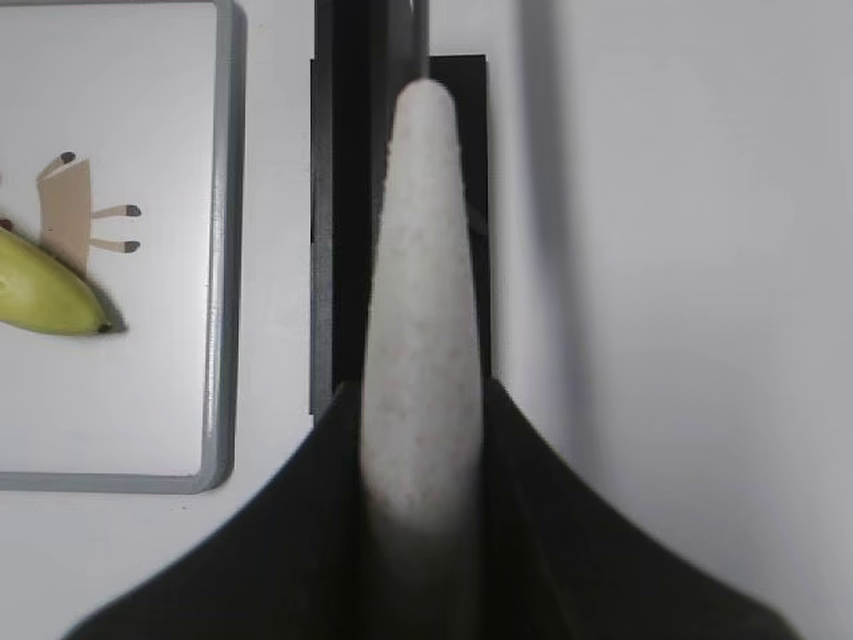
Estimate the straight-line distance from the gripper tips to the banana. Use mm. Looks like 208 millimeters.
